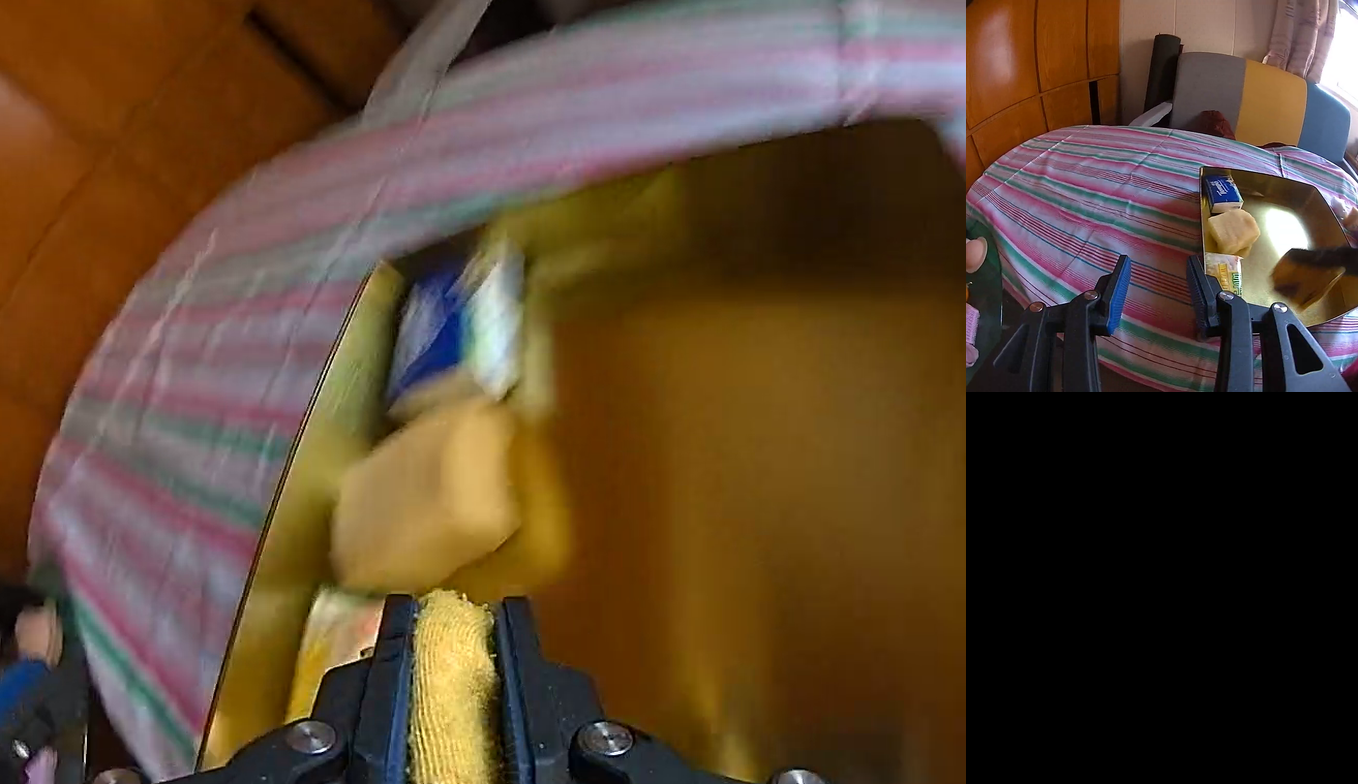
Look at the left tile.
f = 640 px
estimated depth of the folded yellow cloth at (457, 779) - 8 centimetres.
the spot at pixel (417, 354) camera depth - 28 centimetres.
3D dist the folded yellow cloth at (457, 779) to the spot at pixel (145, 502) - 46 centimetres.
